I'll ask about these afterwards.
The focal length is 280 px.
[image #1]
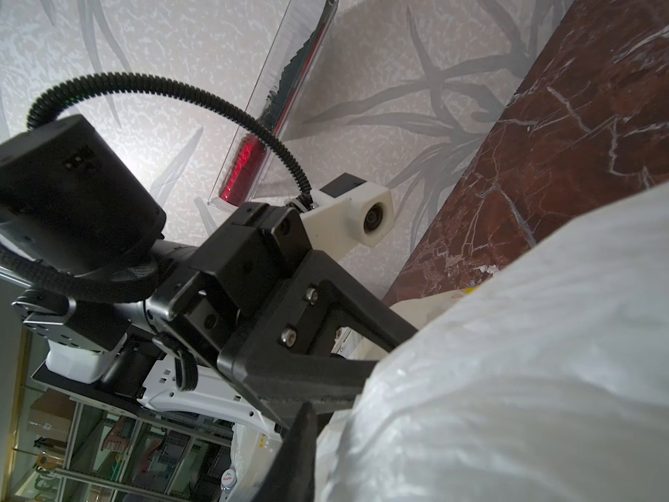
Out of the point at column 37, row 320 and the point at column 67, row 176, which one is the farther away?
point at column 37, row 320

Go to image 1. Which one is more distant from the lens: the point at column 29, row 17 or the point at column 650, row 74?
point at column 29, row 17

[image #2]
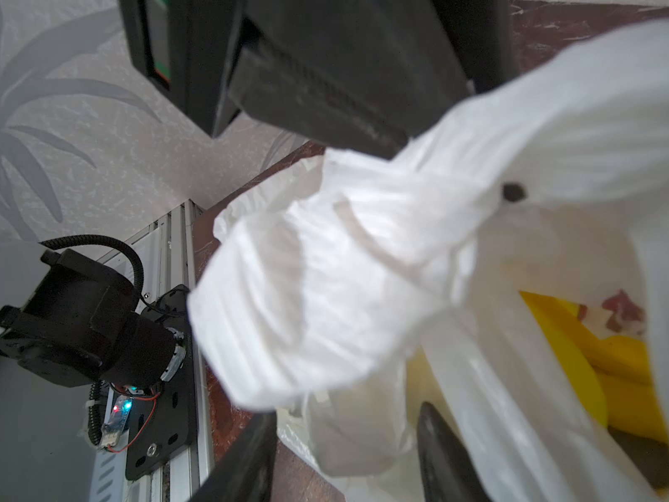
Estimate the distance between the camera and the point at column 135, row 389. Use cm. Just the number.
30.2

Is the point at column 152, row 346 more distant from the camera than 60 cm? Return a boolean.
False

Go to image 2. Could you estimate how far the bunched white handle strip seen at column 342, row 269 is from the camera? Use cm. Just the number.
4.6

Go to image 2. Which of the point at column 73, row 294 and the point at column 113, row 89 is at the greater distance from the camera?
point at column 113, row 89

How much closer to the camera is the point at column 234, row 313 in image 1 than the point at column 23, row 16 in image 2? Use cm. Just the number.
23.8

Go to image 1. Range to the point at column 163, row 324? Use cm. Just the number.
10.6

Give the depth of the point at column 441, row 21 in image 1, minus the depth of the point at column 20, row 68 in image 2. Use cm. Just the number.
10.4

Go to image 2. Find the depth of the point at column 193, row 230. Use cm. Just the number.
48.8

